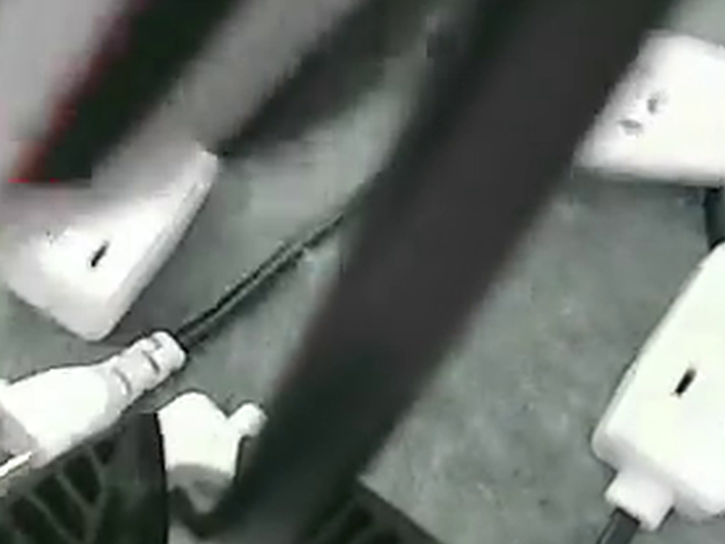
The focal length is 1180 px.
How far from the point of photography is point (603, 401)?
25.5 centimetres

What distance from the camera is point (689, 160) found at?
0.264 m

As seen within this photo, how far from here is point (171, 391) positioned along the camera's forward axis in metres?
0.243

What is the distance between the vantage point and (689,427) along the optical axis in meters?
0.234

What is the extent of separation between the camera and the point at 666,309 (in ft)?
0.876

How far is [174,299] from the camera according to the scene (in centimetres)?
25.3

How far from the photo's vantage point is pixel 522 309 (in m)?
0.263

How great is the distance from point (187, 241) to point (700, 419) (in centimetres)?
11.3

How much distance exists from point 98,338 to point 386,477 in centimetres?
6.6

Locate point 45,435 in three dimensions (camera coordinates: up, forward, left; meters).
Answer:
(-0.031, 0.220, 0.060)

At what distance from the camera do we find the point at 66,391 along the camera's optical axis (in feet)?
0.751

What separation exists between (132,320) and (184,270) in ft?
0.054

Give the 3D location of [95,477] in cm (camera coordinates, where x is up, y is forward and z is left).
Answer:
(-2.1, 11.7, 2.7)

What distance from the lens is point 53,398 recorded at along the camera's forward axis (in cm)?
22.7

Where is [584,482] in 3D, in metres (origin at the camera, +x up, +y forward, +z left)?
(-0.043, 0.246, -0.046)
